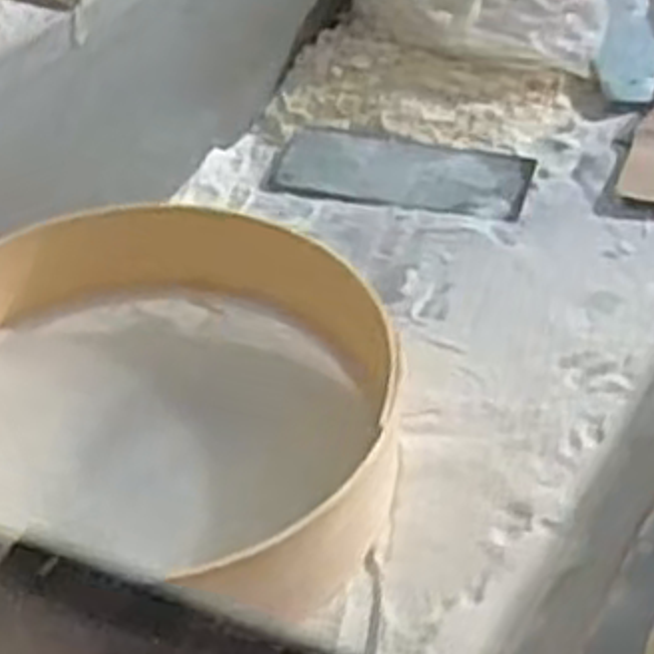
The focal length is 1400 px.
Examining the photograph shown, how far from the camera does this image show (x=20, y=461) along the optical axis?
0.848 metres

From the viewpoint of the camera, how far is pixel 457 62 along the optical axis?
117.3 centimetres

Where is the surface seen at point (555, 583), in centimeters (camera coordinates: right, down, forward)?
(12.5, 13.8, 77.4)

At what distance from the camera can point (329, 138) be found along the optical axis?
1.161 meters

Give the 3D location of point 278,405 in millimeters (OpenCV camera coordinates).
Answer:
(-32, 51, 936)

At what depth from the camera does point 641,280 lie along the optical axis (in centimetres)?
99.4

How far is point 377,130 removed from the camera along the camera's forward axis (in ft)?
3.816

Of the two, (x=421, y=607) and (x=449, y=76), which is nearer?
(x=421, y=607)

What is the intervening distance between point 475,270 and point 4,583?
0.734 m

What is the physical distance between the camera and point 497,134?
1.153 metres

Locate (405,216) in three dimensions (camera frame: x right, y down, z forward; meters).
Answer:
(0.062, -0.087, 1.092)

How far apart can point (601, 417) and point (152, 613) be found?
23.43 inches

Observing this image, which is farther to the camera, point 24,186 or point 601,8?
point 601,8

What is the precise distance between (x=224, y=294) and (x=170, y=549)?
7.82 inches

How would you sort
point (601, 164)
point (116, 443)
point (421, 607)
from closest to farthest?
point (421, 607) → point (116, 443) → point (601, 164)

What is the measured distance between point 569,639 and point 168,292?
367mm

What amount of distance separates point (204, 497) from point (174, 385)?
0.117m

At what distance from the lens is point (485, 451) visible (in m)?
0.866

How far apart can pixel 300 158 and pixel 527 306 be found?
266 mm

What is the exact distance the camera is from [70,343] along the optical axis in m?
0.964

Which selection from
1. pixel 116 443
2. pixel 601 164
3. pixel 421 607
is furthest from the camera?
pixel 601 164

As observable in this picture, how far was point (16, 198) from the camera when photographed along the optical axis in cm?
94.9

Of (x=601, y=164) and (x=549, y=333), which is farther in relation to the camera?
(x=601, y=164)
